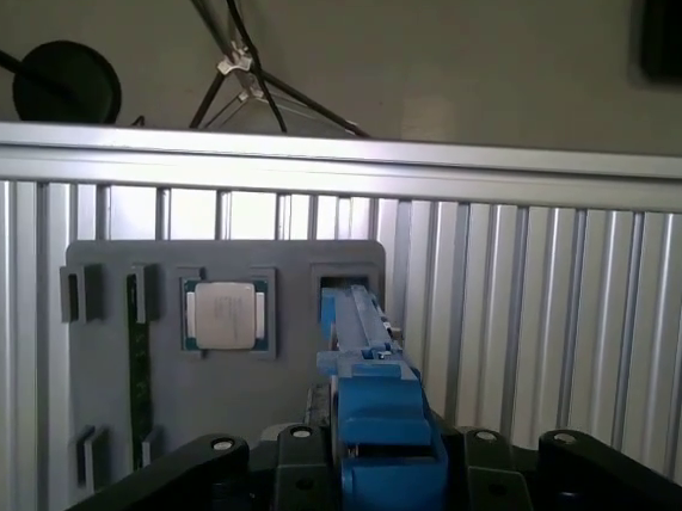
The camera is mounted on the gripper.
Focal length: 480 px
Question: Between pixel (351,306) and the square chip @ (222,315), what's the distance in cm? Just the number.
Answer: 12.3

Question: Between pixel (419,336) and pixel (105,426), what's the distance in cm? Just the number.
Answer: 21.8

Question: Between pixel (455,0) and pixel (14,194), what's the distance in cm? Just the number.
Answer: 112.7

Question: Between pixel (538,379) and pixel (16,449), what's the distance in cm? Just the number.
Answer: 36.0

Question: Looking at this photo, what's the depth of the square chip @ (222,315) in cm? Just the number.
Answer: 30.0

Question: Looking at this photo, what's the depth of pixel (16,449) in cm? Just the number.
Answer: 30.7

